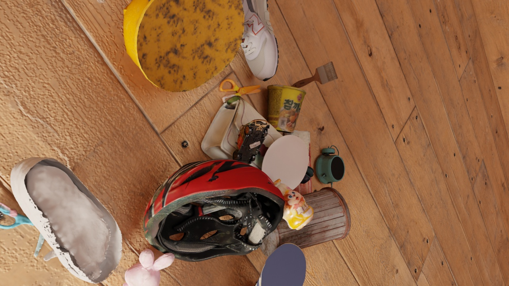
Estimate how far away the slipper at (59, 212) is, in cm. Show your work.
Opposite edges: (13, 166), (111, 273)
True span across the view ≈ 22.3 cm
Span in pixels = √((111 − 13)² + (273 − 166)²) = 145 px
Focal length ≈ 360 px
Depth = focal length × true span / span in pixels = 360 × 22.3 / 145 = 55.4 cm
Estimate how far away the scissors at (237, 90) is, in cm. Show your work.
Opposite edges: (222, 100), (260, 86)
True span across the view ≈ 9.6 cm
Span in pixels = √((260 − 222)² + (100 − 86)²) = 40 px
Depth = focal length × true span / span in pixels = 360 × 9.6 / 40 = 86.4 cm
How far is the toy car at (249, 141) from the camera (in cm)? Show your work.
Opposite edges: (257, 119), (244, 162)
True span across the view ≈ 9.0 cm
Span in pixels = √((257 − 244)² + (162 − 119)²) = 45 px
Depth = focal length × true span / span in pixels = 360 × 9.0 / 45 = 72.0 cm
